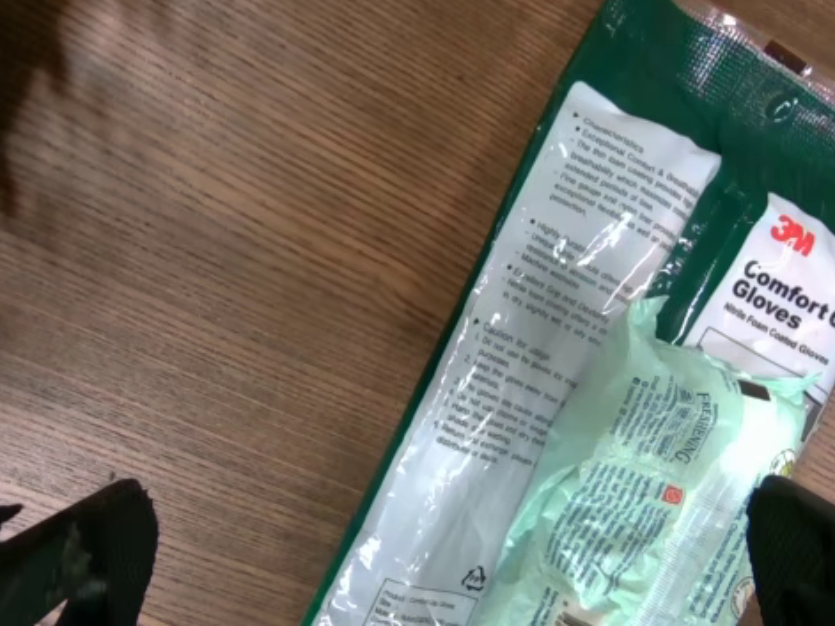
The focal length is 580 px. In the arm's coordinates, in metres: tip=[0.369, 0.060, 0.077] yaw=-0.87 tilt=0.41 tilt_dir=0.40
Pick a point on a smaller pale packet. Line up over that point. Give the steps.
Smaller pale packet: pixel (672, 431)
Where the gripper would land: (416, 396)
Gap right in the image ≈ 0.064 m
Gap up in the image ≈ -0.002 m
Image right, in the arm's axes = (cos(yaw), sin(yaw)) = (cos(-0.87), sin(-0.87)) = (0.645, -0.764)
Image up, in the arm's axes = (-sin(yaw), cos(yaw)) = (0.764, 0.645)
Move = gap right × image right + gap up × image up = 0.064 × (0.645, -0.764) + (-0.002) × (0.764, 0.645) = (0.040, -0.050) m
New position = tip + move = (0.369, 0.060) + (0.040, -0.050) = (0.409, 0.010) m
Length of the move = √(0.040² + (-0.050)²) = 0.064 m
Lined up already (within 0.02 m)? 0.064 ≥ 0.02, so no
